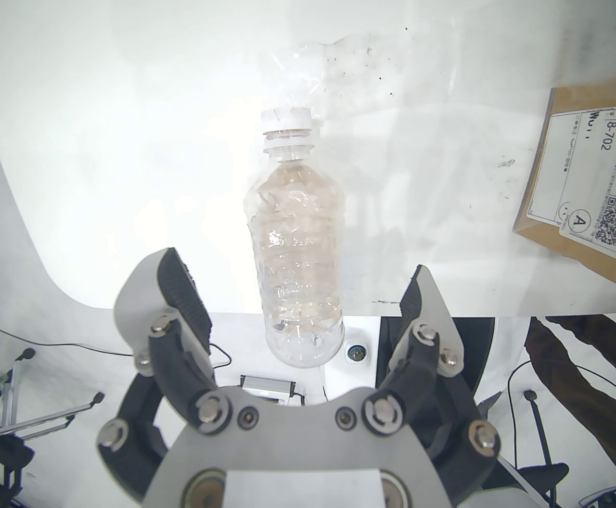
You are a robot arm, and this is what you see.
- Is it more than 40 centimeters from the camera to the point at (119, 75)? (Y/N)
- N
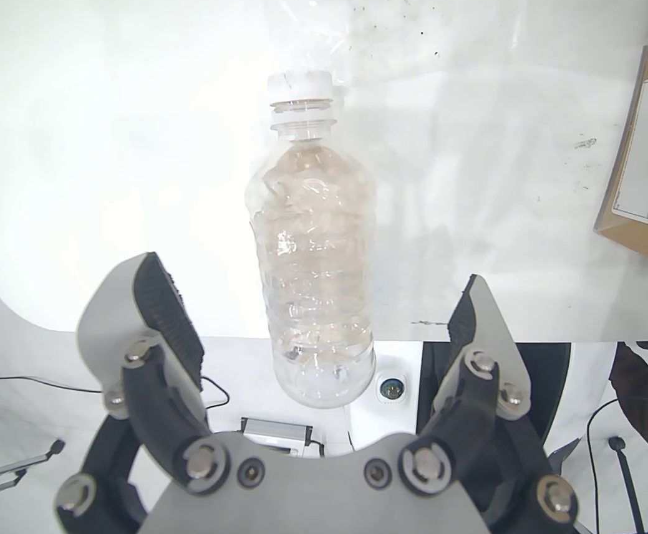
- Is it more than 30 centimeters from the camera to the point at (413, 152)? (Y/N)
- N
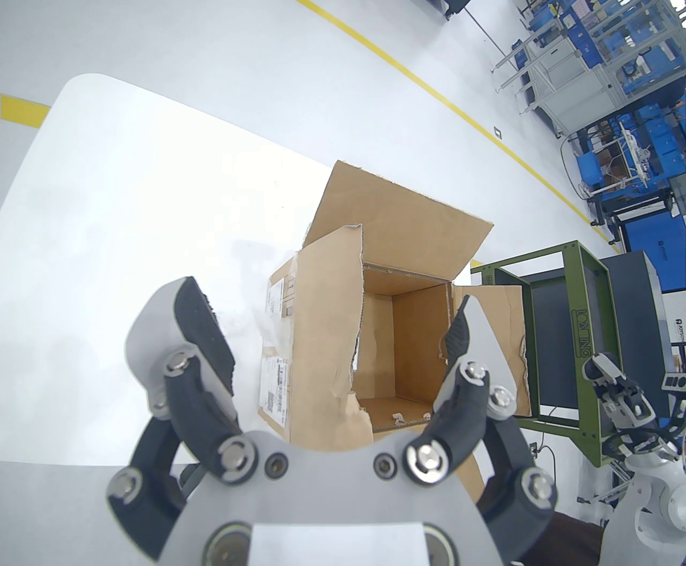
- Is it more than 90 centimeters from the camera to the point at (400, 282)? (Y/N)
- N
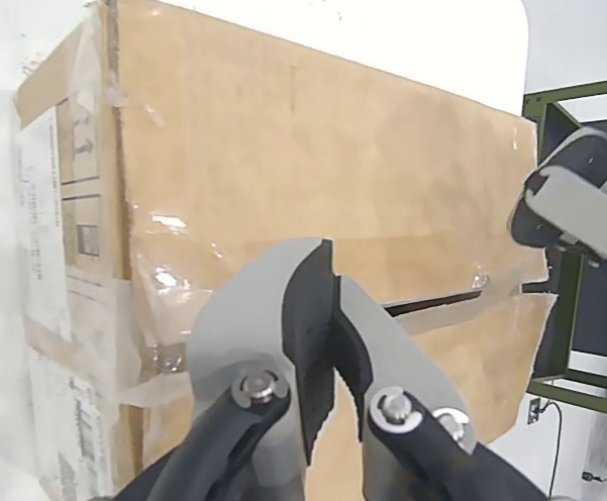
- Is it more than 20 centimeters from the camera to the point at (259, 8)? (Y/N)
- Y
